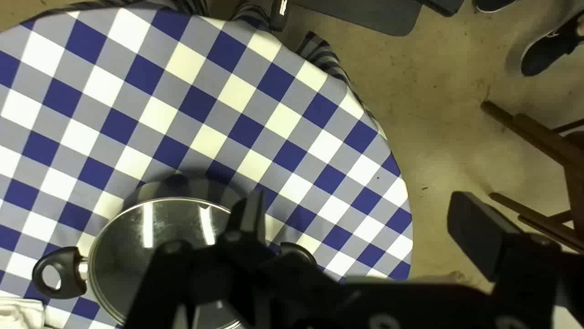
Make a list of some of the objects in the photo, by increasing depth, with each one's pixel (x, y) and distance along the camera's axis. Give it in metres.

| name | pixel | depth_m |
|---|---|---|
| blue checkered tablecloth | [97, 105] | 0.470 |
| black cooking pot | [195, 211] | 0.527 |
| black shoe | [544, 52] | 1.183 |

